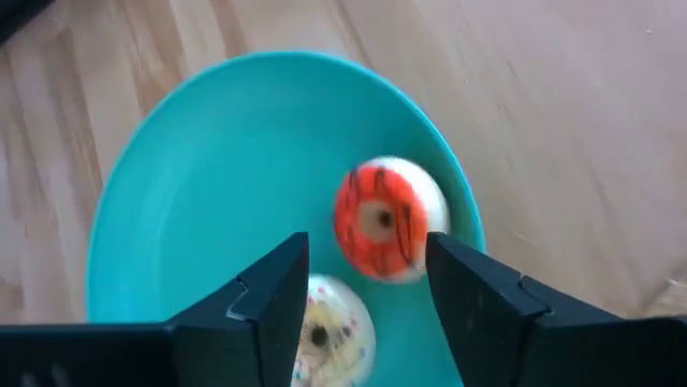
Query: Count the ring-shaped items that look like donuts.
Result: Two
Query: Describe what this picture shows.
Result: A black two-fingered gripper is held over a round teal plate on a wooden surface, with two small ring-shaped items that look like toy donuts on the plate.
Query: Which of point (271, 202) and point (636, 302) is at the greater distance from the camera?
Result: point (271, 202)
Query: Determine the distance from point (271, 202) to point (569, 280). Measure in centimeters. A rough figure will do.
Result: 13
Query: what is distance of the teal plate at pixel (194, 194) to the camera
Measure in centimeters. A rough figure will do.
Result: 19
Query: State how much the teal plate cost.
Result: I can't tell the plate's price from the photo.
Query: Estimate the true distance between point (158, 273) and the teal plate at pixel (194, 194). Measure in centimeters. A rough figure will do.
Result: 5
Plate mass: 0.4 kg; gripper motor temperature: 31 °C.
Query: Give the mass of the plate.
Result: 0.4 kg
